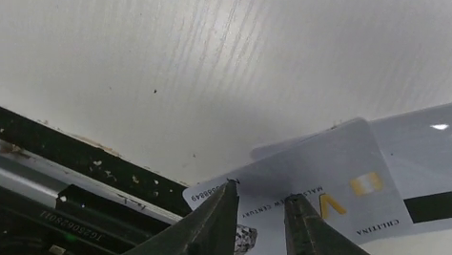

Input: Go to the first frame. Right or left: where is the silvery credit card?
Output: right
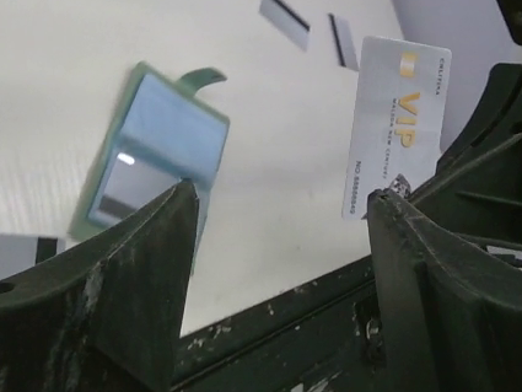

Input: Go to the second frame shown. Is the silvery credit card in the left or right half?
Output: right
